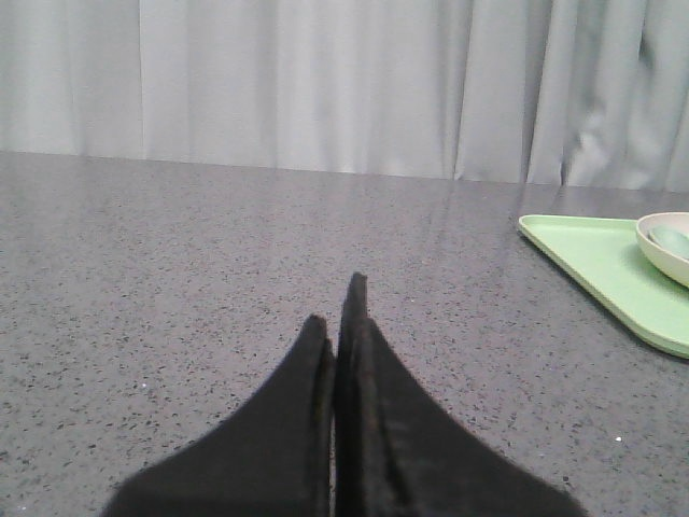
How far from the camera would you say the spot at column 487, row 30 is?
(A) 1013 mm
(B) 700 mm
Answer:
B
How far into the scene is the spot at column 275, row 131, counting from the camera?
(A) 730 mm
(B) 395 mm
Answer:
A
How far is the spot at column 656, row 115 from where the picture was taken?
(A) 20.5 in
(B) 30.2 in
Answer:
B
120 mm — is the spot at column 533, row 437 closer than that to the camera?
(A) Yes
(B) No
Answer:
B
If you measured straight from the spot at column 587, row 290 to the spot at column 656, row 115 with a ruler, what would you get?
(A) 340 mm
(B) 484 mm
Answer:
B
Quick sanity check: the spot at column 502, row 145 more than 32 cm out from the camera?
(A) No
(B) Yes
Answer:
B
